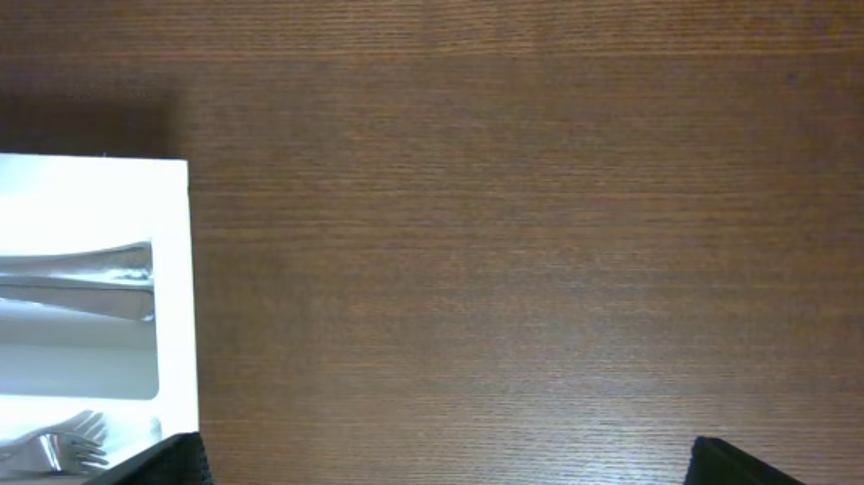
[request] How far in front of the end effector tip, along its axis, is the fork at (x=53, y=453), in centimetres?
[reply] 14.6 cm
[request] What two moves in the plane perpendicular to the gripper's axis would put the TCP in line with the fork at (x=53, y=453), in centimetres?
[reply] 22.7 cm left; 14.2 cm down
